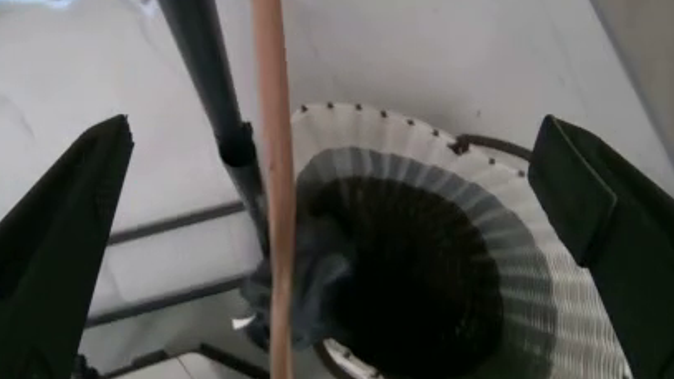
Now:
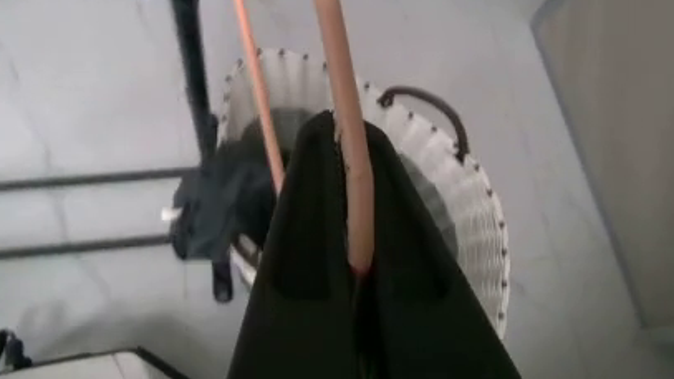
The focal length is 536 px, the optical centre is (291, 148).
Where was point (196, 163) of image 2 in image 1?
[238, 194]
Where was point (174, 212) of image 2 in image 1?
[245, 320]
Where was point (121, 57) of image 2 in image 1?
[135, 88]
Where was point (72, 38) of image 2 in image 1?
[78, 77]
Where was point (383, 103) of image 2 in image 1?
[456, 149]
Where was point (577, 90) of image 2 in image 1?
[640, 43]
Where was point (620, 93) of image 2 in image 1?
out of view
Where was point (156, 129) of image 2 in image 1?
[189, 164]
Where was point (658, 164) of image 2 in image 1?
out of view
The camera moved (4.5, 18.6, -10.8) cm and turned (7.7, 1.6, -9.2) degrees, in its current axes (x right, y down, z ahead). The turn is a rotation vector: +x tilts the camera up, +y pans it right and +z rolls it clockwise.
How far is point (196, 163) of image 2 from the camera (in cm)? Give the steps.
In image 1: (238, 194)
Lens distortion: small
Without the rotation = (238, 194) rotated by (-7.7, -1.6, 9.2) degrees = (209, 257)
Parallax in y = 257 - 163 = 94 px
Pixels from centre = 257 - 148 = 109 px
Depth = (focal length * move down - pixels from centre * move ahead) / parallax = (536 * 18.6 - 109 * (-10.8)) / 94 = (9969.6 - (-1177.2)) / 94 = 11146.8 / 94 = 118.6 cm
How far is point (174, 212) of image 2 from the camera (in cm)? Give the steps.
In image 1: (245, 320)
Lens distortion: small
Without the rotation = (245, 320) rotated by (-7.7, -1.6, 9.2) degrees = (193, 392)
Parallax in y = 392 - 212 = 180 px
Pixels from centre = 392 - 148 = 244 px
Depth = (focal length * move down - pixels from centre * move ahead) / parallax = (536 * 18.6 - 244 * (-10.8)) / 180 = (9969.6 - (-2635.2)) / 180 = 12604.8 / 180 = 70.0 cm
